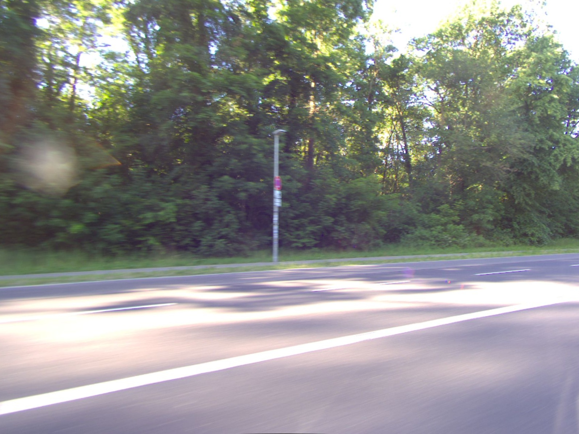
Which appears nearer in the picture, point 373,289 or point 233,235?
point 373,289

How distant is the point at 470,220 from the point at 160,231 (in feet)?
71.9

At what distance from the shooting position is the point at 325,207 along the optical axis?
18.6 metres

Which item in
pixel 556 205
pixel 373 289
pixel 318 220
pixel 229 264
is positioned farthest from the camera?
pixel 556 205

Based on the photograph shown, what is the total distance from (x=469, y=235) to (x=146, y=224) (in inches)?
827

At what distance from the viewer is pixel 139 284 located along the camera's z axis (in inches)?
311

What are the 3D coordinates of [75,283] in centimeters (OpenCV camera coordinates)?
(-485, 144, 803)

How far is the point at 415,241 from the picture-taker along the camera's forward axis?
72.0 ft

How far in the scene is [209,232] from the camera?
608 inches

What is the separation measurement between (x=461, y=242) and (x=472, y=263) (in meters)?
11.6

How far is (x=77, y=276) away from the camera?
29.5ft

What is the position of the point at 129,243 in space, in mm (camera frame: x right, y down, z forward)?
(-6633, 1044, 14650)

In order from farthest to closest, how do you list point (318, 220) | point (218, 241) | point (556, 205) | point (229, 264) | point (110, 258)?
point (556, 205), point (318, 220), point (218, 241), point (110, 258), point (229, 264)

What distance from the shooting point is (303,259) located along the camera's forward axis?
48.2ft

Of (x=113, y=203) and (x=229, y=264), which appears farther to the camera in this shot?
(x=113, y=203)

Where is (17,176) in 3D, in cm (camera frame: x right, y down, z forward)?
(-1006, -143, 1310)

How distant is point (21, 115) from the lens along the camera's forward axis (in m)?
15.8

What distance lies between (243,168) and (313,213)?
4313 millimetres

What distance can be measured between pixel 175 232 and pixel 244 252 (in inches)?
124

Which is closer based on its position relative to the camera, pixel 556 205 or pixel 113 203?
pixel 113 203

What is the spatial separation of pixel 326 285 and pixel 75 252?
33.1ft

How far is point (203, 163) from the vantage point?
1638 centimetres

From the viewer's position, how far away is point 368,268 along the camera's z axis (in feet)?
35.8
